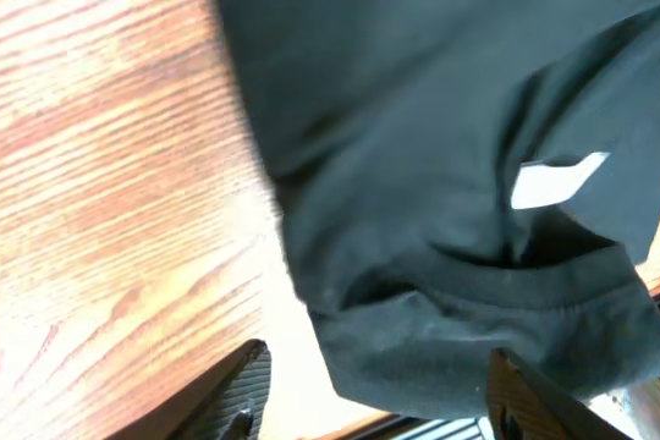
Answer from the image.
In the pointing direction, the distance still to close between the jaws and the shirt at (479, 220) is 5.1 inches.
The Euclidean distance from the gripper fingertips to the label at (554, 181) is 6.5 inches.
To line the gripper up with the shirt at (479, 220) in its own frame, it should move 2.2 inches to the right and 1.0 inches down.
